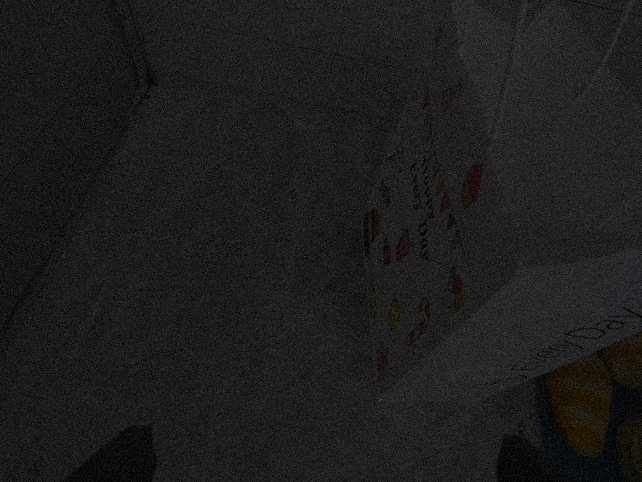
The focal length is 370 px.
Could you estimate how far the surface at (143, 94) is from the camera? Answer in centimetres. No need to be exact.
The surface at (143, 94) sits 60cm from the camera.
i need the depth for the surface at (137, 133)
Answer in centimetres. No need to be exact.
The picture puts the surface at (137, 133) at a depth of 52cm.
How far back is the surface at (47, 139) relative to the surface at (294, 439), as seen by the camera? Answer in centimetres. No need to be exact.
With the surface at (294, 439) set to zero depth, the surface at (47, 139) sits at 10cm.
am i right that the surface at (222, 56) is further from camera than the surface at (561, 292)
Yes.
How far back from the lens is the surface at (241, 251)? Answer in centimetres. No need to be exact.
From the lens, the surface at (241, 251) is about 45cm away.
